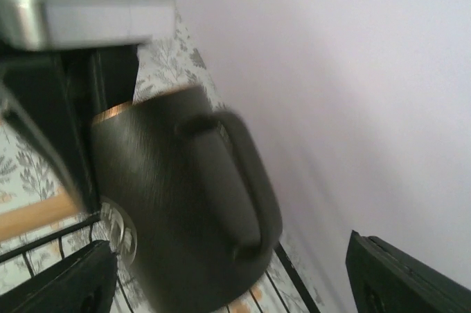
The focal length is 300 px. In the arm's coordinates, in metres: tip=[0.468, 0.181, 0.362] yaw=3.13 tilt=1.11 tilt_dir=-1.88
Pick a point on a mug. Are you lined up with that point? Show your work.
Mug: at (182, 179)
Going straight down, the gripper lands at: (174, 283)
Error right in the picture ≈ -0.010 m, after correcting for the viewing angle (in raw pixels, the point is right of the landing spot)
Error up in the picture ≈ 0.041 m
Picture right, in the arm's axes = (cos(yaw), sin(yaw)) = (cos(3.13), sin(3.13)) = (-1.000, 0.012)
Picture up, in the arm's axes = (-sin(yaw), cos(yaw)) = (-0.012, -1.000)
Move = error right × picture right + error up × picture up = -0.010 × (-1.000, 0.012) + 0.041 × (-0.012, -1.000) = (0.010, -0.041) m
Goal = tip + move = (0.468, 0.181) + (0.010, -0.041) = (0.478, 0.140) m
Distance to move = √(0.010² + (-0.041)²) = 0.042 m
Lined up (within 0.02 m)? 0.042 ≥ 0.02, so no
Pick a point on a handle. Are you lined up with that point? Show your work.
Handle: at (203, 123)
Going straight down, the gripper lands at: (174, 283)
Error right in the picture ≈ -0.008 m, after correcting for the viewing angle (in raw pixels, the point is right of the landing spot)
Error up in the picture ≈ 0.067 m
Picture right, in the arm's axes = (cos(yaw), sin(yaw)) = (cos(3.13), sin(3.13)) = (-1.000, 0.012)
Picture up, in the arm's axes = (-sin(yaw), cos(yaw)) = (-0.012, -1.000)
Move = error right × picture right + error up × picture up = -0.008 × (-1.000, 0.012) + 0.067 × (-0.012, -1.000) = (0.007, -0.067) m
Goal = tip + move = (0.468, 0.181) + (0.007, -0.067) = (0.475, 0.114) m
Distance to move = √(0.007² + (-0.067)²) = 0.067 m
Lined up (within 0.02 m)? 0.067 ≥ 0.02, so no
